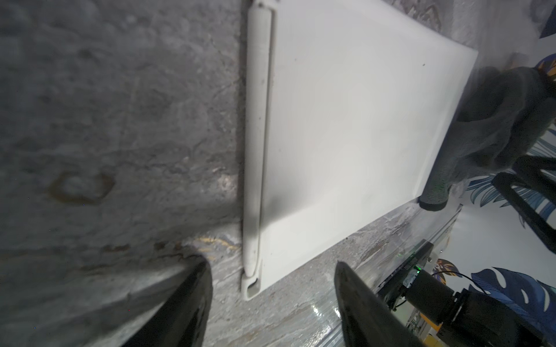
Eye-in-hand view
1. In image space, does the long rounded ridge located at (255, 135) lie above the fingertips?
Yes.
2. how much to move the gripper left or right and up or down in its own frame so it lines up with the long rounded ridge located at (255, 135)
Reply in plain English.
The sideways and vertical offset from the gripper's axis to the long rounded ridge located at (255, 135) is 1cm left and 6cm up.
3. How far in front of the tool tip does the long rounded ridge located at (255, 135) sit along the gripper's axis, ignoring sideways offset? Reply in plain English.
Projected onto the approach axis, the distance from the fingertips to the long rounded ridge located at (255, 135) comes to 2cm.
